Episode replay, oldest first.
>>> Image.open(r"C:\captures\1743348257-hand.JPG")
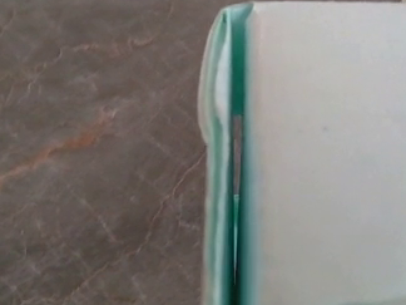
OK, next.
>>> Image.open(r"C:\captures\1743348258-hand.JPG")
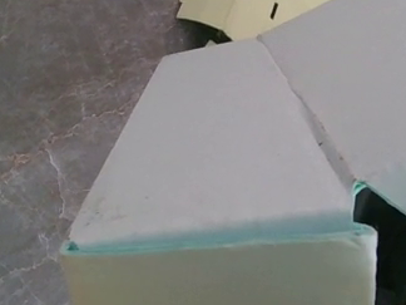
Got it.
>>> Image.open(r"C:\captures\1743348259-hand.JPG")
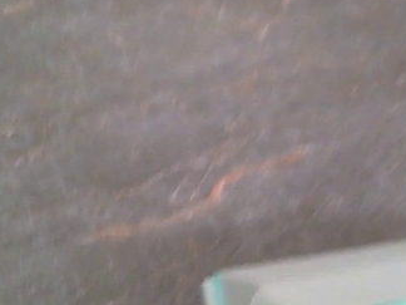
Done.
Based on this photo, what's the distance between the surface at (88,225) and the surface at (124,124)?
about 9.5 centimeters
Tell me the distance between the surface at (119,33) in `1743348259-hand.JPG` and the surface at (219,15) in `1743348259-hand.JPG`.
about 10.4 centimeters
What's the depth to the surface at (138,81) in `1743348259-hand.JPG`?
about 42.6 centimeters
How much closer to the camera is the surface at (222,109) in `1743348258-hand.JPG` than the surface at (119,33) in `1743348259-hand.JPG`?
38.3 centimeters
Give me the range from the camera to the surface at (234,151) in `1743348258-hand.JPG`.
about 7.3 centimeters
